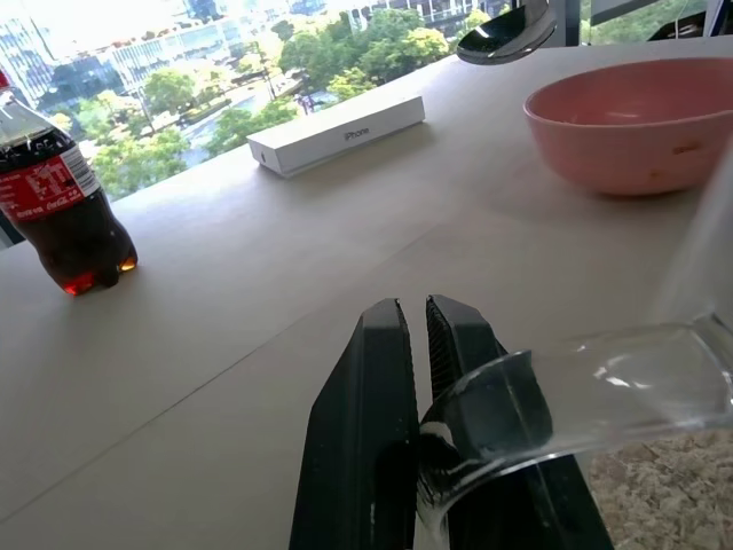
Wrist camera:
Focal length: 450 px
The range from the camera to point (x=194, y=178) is 53 cm.
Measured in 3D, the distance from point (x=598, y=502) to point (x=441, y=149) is 35 cm.
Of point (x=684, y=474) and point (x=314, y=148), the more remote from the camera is point (x=314, y=148).
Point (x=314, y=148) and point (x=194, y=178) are 17 cm apart.
